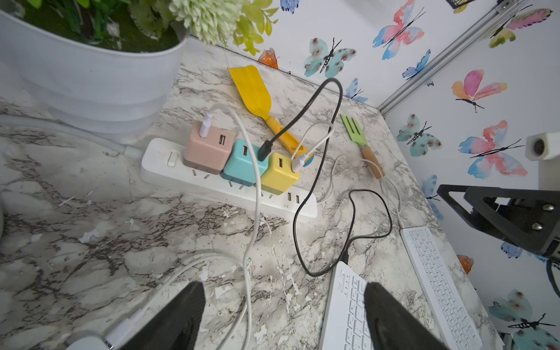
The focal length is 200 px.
From the wrist camera's view, if the gripper slides right, is it moving away from or toward the black plug at [345, 257]? Format: JSON

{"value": "toward"}

At a constant speed, which of the teal charger at [243, 164] or the black plug at [345, 257] would the camera reach later if heading straight for it? Format: JSON

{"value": "the black plug"}

Which of the gripper's sides, right or left, faces the black plug at [345, 257] from the wrist camera's view? Format: JSON

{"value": "right"}

If a point cloud filter discards everything beyond a cutoff distance, which of the black plug at [345, 257] or the teal charger at [243, 164] could survive while the other is cut? Format: JSON

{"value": "the teal charger"}

